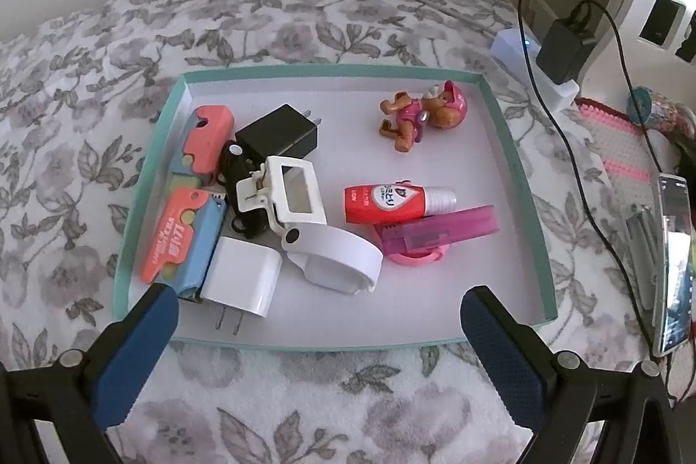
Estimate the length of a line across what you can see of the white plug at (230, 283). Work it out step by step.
Actual size ≈ 4.2 cm
Edge pixels: (206, 276), (272, 297)
Apparent size = √((272 − 206)² + (297 − 276)²) = 69 px
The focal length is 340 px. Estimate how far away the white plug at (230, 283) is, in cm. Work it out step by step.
Depth = focal length × actual size ÷ apparent size = 340 × 4.2 ÷ 69 = 20.7 cm
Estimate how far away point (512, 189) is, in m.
0.24
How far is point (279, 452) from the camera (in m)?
0.16
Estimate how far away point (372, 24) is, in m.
0.38
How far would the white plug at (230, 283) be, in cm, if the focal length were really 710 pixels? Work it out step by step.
Depth = focal length × actual size ÷ apparent size = 710 × 4.2 ÷ 69 = 43.2 cm
